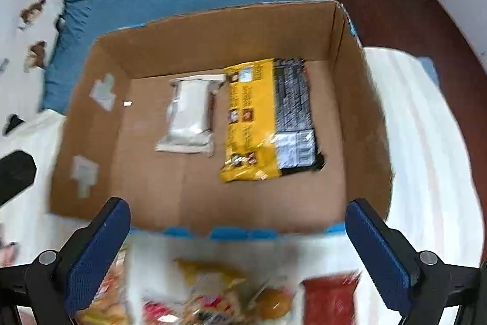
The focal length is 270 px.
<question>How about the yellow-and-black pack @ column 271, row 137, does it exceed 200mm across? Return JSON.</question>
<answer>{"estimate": false}</answer>
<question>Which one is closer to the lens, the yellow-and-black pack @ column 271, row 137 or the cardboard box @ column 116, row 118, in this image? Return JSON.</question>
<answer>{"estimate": "yellow-and-black pack"}</answer>
